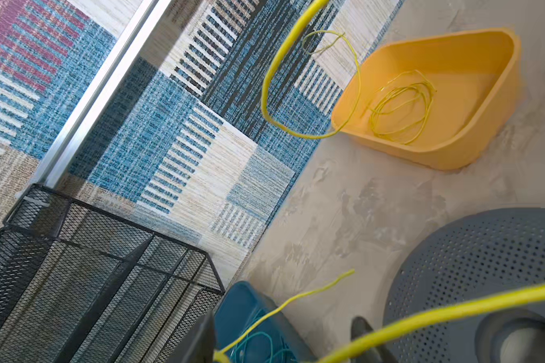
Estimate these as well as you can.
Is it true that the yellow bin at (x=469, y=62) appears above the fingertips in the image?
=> Yes
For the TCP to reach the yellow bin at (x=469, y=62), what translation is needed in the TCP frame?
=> 263mm right; 54mm up; 332mm forward
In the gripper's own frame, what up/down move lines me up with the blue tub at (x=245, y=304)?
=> 314mm down
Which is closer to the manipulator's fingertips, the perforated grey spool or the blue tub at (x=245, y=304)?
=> The perforated grey spool
